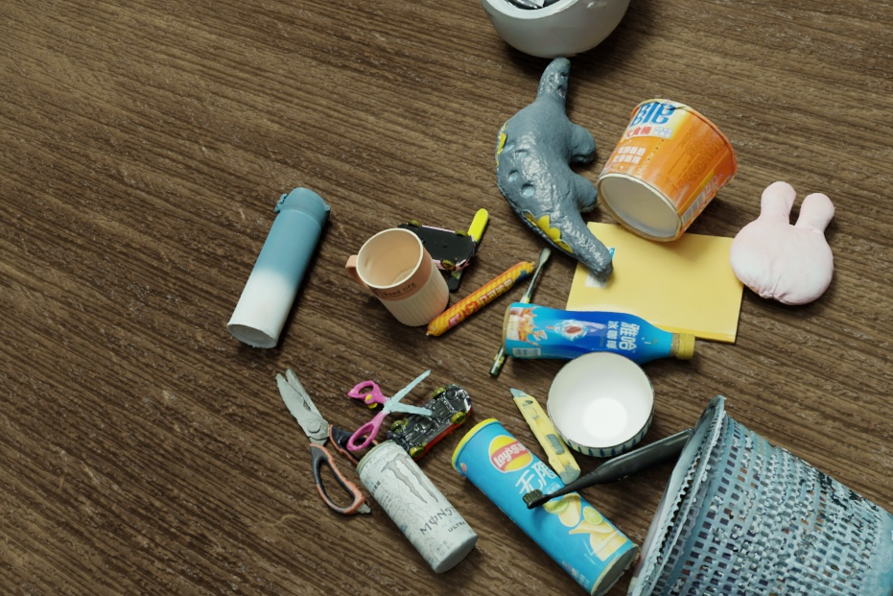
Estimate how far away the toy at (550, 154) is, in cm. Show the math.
Opposite edges: (564, 58), (596, 277)
True size ≈ 28.9 cm
Apparent size = √((596 - 564)² + (277 - 58)²) = 221 px
Focal length ≈ 880 px
Distance from the camera = focal length × true size / apparent size = 880 × 28.9 / 221 = 115.1 cm
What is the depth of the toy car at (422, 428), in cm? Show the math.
Opposite edges: (400, 445), (466, 391)
True size ≈ 9.9 cm
Apparent size = √((466 - 400)² + (445 - 391)²) = 85 px
Distance from the camera = focal length × true size / apparent size = 880 × 9.9 / 85 = 102.5 cm
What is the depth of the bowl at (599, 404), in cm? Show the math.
Opposite edges: (546, 404), (654, 404)
True size ≈ 11.9 cm
Apparent size = 654 - 546 = 108 px
Distance from the camera = focal length × true size / apparent size = 880 × 11.9 / 108 = 97.0 cm
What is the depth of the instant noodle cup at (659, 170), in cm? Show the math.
Opposite edges: (707, 118), (616, 220)
True size ≈ 16.6 cm
Apparent size = √((707 - 616)² + (220 - 118)²) = 137 px
Distance from the camera = focal length × true size / apparent size = 880 × 16.6 / 137 = 106.6 cm
